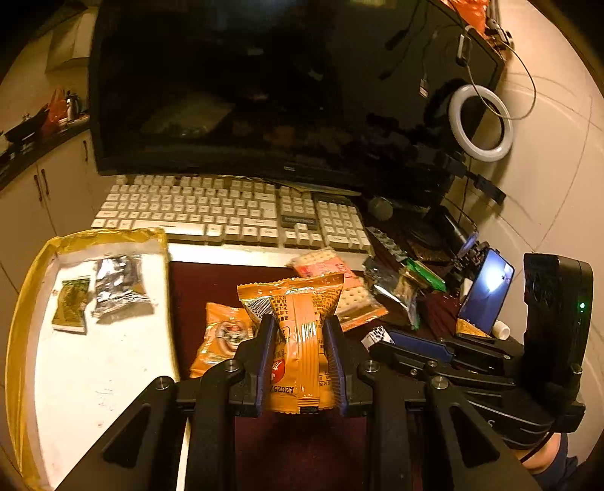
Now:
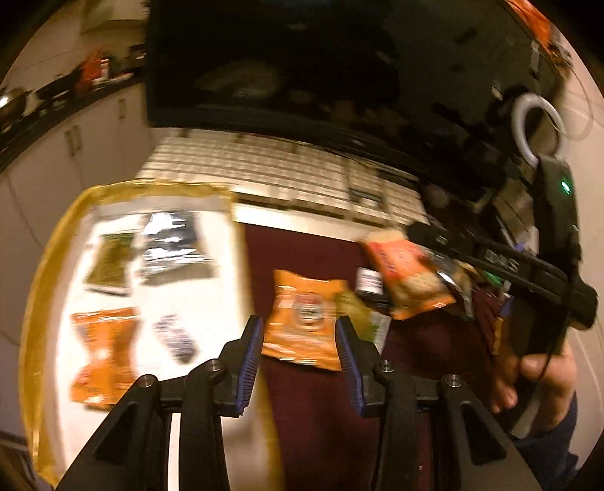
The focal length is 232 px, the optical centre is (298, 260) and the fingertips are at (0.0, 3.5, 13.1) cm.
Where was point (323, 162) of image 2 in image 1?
[254, 194]
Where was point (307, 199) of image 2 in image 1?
[238, 232]
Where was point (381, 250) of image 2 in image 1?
[307, 272]
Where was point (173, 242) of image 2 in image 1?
[118, 285]
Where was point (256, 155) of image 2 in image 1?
[192, 195]
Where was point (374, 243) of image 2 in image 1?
[301, 266]
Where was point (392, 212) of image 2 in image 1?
[325, 232]
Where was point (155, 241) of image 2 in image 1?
[104, 284]
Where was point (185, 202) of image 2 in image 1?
[128, 247]
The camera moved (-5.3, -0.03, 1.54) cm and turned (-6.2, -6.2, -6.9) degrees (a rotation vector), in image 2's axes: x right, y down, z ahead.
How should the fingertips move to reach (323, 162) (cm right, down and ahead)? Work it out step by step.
Match in image 1: (254, 194)
Lens distortion: too large to triangulate
Depth ≈ 32.5 cm
Right of the camera ≈ 3.7 cm
Down from the camera ≈ -14.6 cm
From the fingertips = (right, down, depth) - fingertips = (3.7, -14.6, 32.5) - (0.0, 3.5, 13.1) = (3.7, -18.1, 19.4) cm
Would closing now pinch that exact spot? no
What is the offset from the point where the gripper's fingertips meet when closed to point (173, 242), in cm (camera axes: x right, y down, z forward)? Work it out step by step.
Match in image 1: (118, 285)
Lens distortion: too large to triangulate
Depth ≈ 19.1 cm
Right of the camera ≈ -11.5 cm
Down from the camera ≈ -1.7 cm
From the fingertips = (right, down, depth) - fingertips = (-11.5, -1.7, 19.1) - (0.0, 3.5, 13.1) = (-11.5, -5.2, 6.0) cm
Would closing now pinch that exact spot? no
